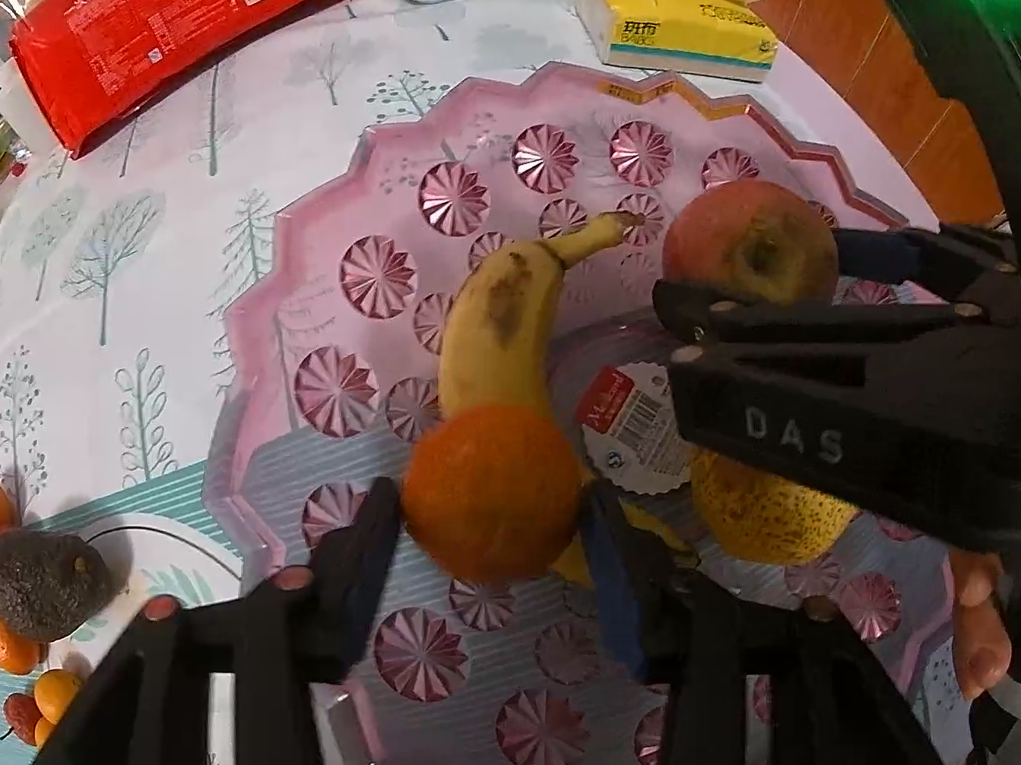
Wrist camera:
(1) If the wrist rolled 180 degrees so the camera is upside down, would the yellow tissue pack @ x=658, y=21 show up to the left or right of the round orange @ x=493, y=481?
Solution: Left
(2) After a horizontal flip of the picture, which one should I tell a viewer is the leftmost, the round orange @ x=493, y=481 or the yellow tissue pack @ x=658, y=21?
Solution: The yellow tissue pack
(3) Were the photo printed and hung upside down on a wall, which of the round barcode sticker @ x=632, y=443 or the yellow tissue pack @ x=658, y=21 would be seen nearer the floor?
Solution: The yellow tissue pack
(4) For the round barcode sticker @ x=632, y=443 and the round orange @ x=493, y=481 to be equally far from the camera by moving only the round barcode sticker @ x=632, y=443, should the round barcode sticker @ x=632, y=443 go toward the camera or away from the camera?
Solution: Toward the camera
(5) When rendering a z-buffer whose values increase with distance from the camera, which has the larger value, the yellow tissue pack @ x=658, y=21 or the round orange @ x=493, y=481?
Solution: The yellow tissue pack
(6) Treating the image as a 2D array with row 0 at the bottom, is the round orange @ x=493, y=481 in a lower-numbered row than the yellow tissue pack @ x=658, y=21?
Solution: Yes
